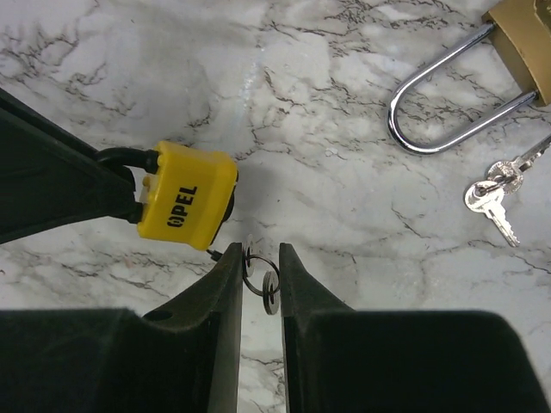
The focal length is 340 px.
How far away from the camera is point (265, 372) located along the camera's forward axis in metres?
0.239

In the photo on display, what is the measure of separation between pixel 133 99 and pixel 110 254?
0.111 meters

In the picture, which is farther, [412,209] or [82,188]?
[412,209]

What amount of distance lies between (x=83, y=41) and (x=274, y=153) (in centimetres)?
14.7

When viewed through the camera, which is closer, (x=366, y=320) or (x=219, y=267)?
(x=366, y=320)

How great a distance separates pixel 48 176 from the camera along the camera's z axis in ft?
0.411

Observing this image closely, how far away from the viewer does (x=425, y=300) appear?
210mm

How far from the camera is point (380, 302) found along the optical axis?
0.215m

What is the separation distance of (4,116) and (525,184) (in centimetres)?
24.4

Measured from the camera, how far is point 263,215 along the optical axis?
21.9cm

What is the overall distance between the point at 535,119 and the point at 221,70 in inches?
7.10

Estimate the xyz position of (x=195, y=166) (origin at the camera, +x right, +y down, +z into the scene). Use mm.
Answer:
(-36, -18, 148)

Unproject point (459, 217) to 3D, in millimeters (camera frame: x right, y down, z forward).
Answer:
(107, 5, 198)

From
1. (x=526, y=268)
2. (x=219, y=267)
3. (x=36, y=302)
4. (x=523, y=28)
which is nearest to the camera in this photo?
(x=219, y=267)

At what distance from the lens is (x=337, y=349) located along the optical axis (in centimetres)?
3.2

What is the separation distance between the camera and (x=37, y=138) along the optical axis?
4.64 inches

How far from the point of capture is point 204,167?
15.1 cm

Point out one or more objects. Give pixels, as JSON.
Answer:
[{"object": "key", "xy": [269, 288]}]
